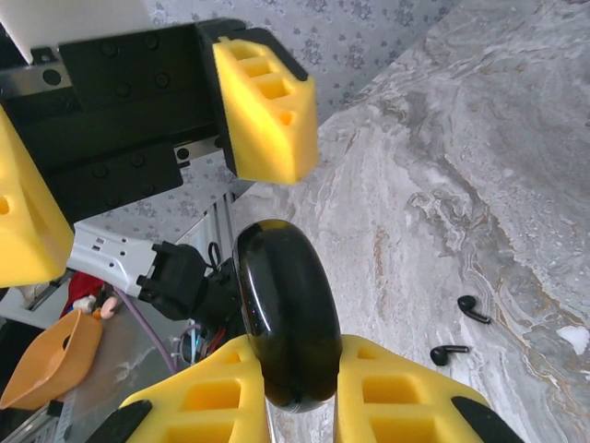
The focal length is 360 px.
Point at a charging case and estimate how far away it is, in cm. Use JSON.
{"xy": [287, 323], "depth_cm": 7.2}
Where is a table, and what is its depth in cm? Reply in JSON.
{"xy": [479, 166], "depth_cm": 40.8}
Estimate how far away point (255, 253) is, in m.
0.079
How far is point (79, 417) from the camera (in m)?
0.645
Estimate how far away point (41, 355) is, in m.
0.811
